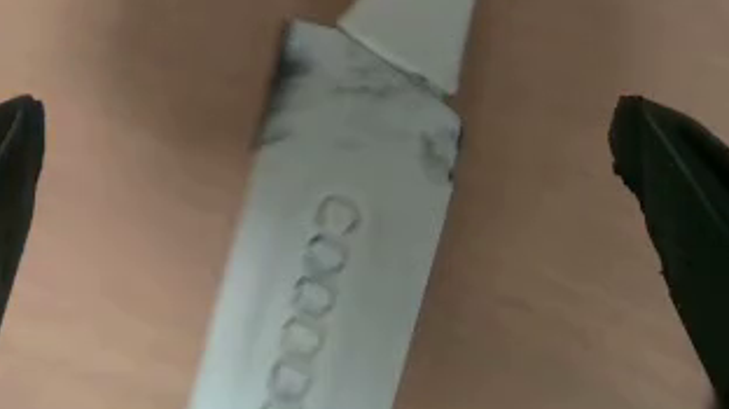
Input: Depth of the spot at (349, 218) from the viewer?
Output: It's 157 mm away.
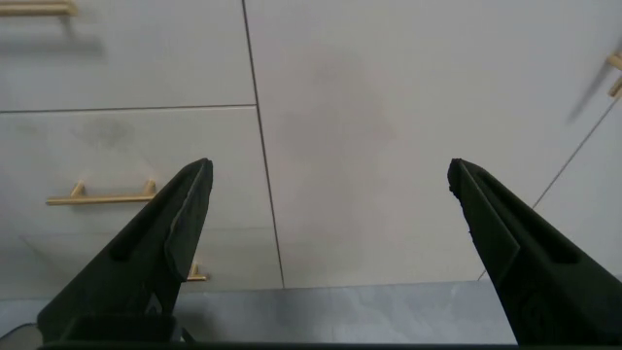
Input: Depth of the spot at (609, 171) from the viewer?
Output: It's 503 mm away.
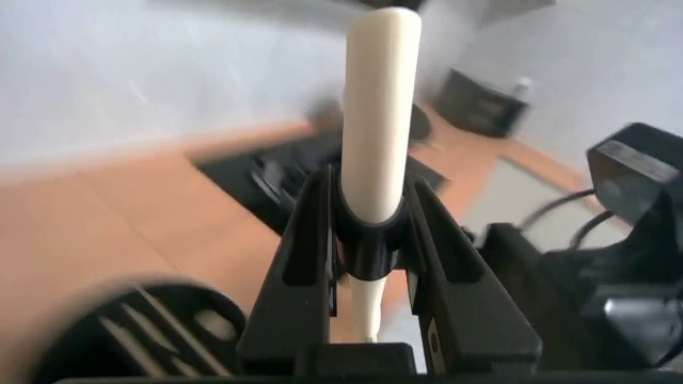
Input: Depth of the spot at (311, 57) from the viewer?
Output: It's 948 mm away.
